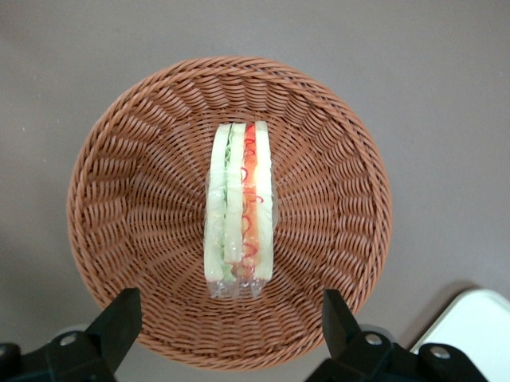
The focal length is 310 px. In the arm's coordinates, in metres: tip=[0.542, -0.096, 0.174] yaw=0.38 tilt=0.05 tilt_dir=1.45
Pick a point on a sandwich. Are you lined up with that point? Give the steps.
Sandwich: at (239, 209)
Going straight down, the gripper lands at: (237, 266)
Offset right in the picture: about 0.002 m
Offset up in the picture: about 0.034 m
Picture right, in the arm's axes = (cos(yaw), sin(yaw)) = (cos(0.38), sin(0.38)) = (0.929, 0.371)
Picture up, in the arm's axes = (-sin(yaw), cos(yaw)) = (-0.371, 0.929)
Move = offset right * picture right + offset up * picture up = 0.002 * (0.929, 0.371) + 0.034 * (-0.371, 0.929) = (-0.011, 0.032) m
Goal = tip + move = (0.542, -0.096) + (-0.011, 0.032) = (0.531, -0.064) m
Length of the move = sqrt((-0.011)^2 + 0.032^2) = 0.034 m
Lined up (within 0.02 m)? 0.034 >= 0.02, so no
